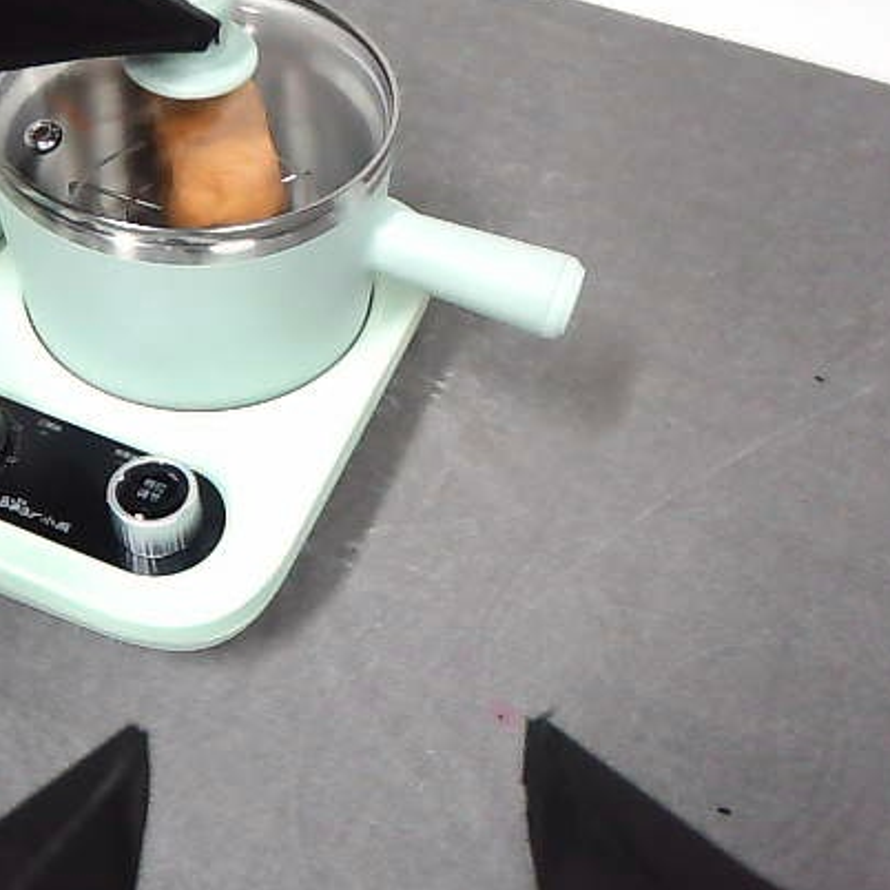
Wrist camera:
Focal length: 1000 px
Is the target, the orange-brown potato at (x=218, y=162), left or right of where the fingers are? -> Going by the photo, left.
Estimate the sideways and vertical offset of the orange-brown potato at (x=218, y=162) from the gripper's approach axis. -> You'd move 1.7 inches left and 2.4 inches up.
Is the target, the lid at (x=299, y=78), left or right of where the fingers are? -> Going by the photo, left.
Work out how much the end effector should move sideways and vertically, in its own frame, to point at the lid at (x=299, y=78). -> It's 0.5 inches left and 3.6 inches up.
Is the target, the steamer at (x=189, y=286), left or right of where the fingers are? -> Going by the photo, left.
